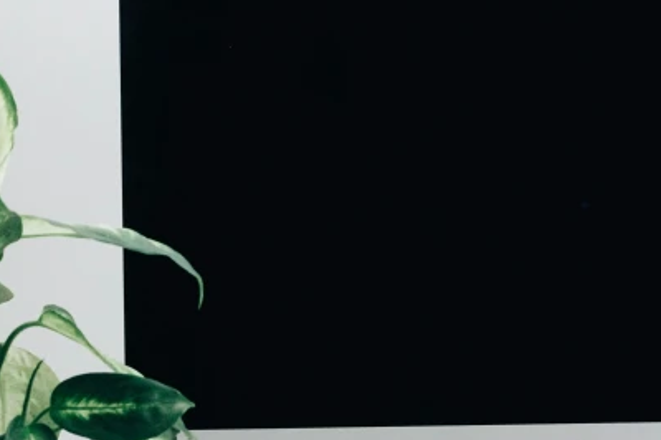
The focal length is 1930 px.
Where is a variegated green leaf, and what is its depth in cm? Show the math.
Position in the image: (109, 239)
Endpoints: (22, 219), (202, 278)
Apparent size = √((202 - 22)² + (278 - 219)²) = 189 px
True size ≈ 10.6 cm
Depth = focal length · true size / apparent size = 1930 · 10.6 / 189 = 108.2 cm
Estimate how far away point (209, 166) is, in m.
1.244
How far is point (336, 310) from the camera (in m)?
1.282
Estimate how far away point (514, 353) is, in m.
1.299
